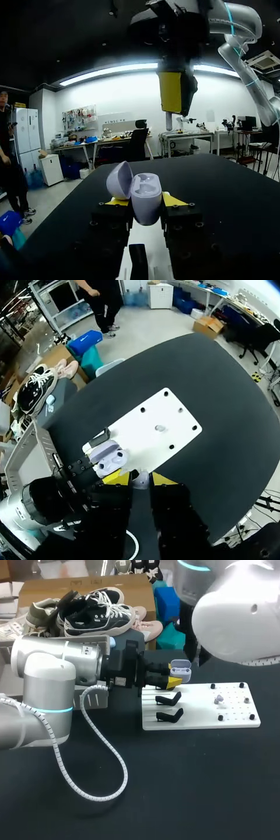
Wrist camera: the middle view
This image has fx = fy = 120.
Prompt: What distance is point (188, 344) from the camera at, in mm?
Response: Looks like 402 millimeters.

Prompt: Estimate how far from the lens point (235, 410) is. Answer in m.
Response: The camera is 0.312 meters from point (235, 410).

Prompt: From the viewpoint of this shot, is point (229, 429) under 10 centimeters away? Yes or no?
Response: no

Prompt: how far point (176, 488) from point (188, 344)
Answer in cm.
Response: About 50.9 centimeters, straight-line.

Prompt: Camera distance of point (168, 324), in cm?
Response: About 153.9 centimeters from the camera.

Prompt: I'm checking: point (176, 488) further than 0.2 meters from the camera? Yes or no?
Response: no

